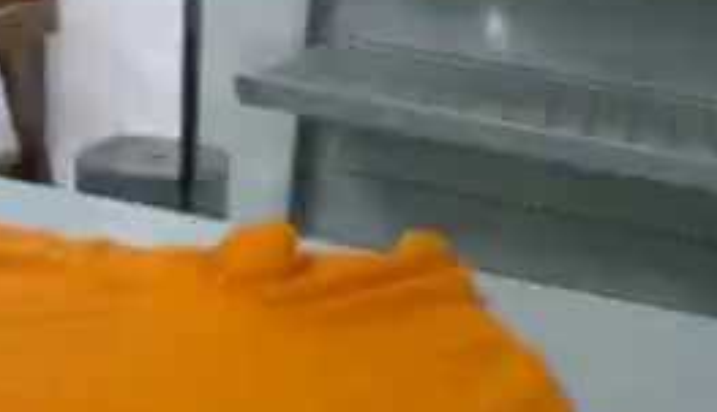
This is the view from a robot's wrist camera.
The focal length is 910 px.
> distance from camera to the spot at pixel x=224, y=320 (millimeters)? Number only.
417
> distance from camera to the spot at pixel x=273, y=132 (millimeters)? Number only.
1520
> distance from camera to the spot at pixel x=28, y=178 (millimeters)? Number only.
1710
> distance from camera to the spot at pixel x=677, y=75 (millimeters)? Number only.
1429
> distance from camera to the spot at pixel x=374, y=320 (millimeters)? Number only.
430
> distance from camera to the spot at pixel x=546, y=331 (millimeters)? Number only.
440
